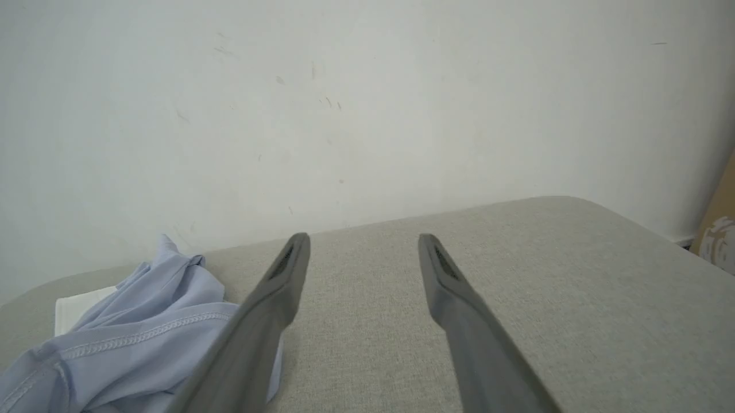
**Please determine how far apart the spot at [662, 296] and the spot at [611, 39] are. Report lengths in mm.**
roughly 498 millimetres

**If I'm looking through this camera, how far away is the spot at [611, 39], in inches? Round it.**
20 inches or so.

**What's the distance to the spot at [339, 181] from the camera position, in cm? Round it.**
It's roughly 60 centimetres from the lens.

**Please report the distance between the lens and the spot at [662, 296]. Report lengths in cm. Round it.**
It's roughly 26 centimetres from the lens.

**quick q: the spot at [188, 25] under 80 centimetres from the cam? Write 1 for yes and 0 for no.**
1

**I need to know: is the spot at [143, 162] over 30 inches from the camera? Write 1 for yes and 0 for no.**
0

